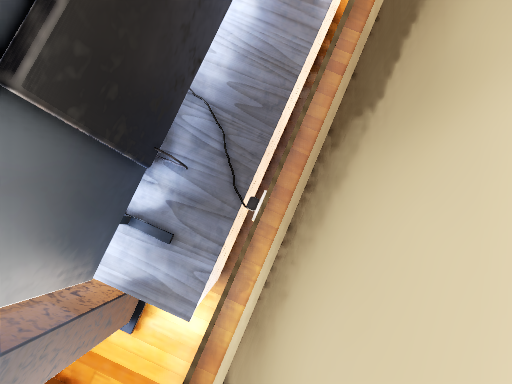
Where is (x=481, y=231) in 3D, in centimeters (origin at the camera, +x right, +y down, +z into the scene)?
(15.2, 2.7, 20.0)

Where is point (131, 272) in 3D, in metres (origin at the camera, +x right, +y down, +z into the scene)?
(-0.348, 0.225, 0.831)

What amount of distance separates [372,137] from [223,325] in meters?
1.144

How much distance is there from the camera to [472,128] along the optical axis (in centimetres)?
26.2

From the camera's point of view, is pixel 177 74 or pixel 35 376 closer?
pixel 177 74

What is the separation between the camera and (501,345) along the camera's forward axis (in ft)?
0.503

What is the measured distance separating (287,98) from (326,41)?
0.890 m

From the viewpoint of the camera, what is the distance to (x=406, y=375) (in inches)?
8.34

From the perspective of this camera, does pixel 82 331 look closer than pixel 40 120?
No

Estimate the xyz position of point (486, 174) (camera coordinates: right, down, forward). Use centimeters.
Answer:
(17.0, -1.3, 21.9)

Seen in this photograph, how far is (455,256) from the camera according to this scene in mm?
215

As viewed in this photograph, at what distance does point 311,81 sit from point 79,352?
150.1 cm

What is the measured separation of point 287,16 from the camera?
0.933 m

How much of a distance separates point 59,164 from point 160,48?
0.276 m

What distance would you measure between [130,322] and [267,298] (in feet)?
2.301

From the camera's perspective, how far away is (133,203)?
33.71 inches

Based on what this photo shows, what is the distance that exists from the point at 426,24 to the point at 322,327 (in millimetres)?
567

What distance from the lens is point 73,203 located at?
0.563 m

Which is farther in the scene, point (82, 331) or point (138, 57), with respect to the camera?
point (82, 331)

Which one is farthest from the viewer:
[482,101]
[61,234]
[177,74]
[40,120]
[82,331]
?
[82,331]

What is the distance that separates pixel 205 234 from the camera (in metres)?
0.845

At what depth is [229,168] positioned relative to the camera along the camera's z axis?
34.26 inches

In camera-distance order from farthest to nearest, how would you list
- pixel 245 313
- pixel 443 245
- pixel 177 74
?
1. pixel 245 313
2. pixel 177 74
3. pixel 443 245
